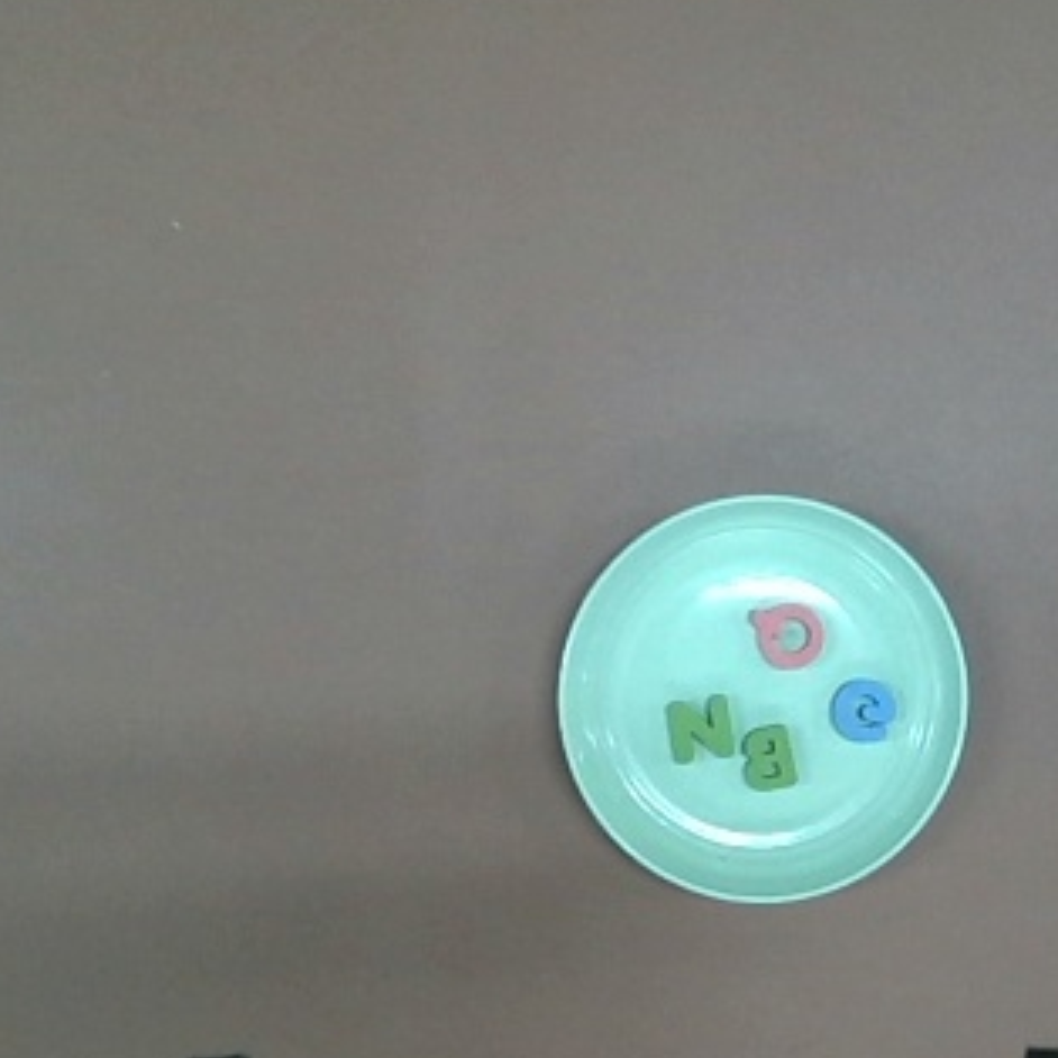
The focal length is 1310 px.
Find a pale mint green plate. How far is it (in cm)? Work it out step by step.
Location: (766, 796)
Opposite edges: (763, 496), (763, 901)
Apparent size = 901 - 496 = 405 px
Actual size ≈ 19.6 cm
Depth = focal length × actual size / apparent size = 1310 × 19.6 / 405 = 63.4 cm
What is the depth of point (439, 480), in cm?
64.7
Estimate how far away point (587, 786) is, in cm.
63.0
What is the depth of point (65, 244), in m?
0.640
